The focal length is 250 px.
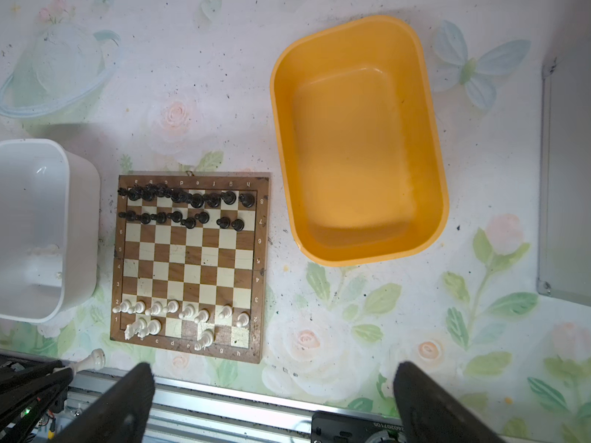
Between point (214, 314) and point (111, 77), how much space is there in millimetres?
397

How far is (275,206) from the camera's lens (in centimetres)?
35.2

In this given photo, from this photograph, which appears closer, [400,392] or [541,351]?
[400,392]

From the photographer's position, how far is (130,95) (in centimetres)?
38.9

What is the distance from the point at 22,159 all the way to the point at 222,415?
49.2cm

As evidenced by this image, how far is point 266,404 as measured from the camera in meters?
0.345

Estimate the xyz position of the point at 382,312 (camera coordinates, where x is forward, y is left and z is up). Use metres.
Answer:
(0.329, -0.111, -0.113)

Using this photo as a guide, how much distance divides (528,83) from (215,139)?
0.399 metres

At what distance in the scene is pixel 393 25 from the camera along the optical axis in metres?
0.285

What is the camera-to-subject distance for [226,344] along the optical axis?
33.3cm

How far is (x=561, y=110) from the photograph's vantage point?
0.302 metres

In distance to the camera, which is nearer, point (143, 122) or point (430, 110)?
point (430, 110)

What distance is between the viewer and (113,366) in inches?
14.42

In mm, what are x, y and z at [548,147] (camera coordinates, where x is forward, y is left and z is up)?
(315, -286, 78)

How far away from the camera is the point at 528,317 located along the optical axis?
0.313 meters

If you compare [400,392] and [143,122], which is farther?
[143,122]

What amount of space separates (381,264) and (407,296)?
4.9 cm
